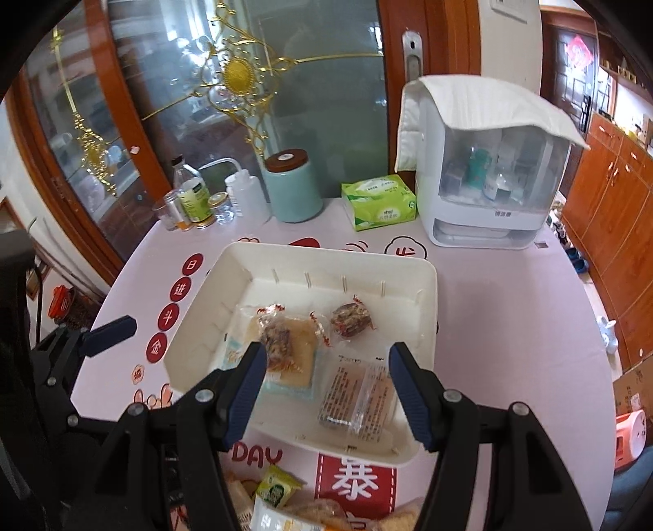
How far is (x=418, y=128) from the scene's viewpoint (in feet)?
1.205

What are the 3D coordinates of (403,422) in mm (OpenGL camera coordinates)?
(91, -169, -255)

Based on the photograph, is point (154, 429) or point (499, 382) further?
point (499, 382)

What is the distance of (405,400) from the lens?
0.298 feet

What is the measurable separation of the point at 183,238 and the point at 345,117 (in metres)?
0.492

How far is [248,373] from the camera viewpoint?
0.307 feet

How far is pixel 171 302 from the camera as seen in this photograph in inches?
17.23

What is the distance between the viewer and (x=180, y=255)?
20.71 inches

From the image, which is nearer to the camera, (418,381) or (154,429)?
(154,429)

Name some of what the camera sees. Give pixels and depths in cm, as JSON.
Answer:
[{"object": "cloth", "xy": [500, 103], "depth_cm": 20.6}, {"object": "teal canister", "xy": [292, 186], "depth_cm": 45.5}, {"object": "nut bar", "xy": [278, 340], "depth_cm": 30.2}, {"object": "flat cracker pack", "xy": [304, 360], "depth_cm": 30.8}, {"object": "white tray", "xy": [192, 327], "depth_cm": 31.2}, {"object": "green tissue pack", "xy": [380, 199], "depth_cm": 43.8}]

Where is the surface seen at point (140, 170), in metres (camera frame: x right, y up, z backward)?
(-0.534, 0.316, -0.512)

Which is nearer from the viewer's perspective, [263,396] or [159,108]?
[263,396]

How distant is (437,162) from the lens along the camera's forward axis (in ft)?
0.996

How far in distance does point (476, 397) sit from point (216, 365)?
0.375 m

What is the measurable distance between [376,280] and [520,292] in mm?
271

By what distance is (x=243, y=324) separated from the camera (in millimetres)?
379

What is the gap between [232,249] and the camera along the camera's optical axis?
1.245 ft

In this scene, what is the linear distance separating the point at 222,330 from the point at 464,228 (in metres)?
0.443
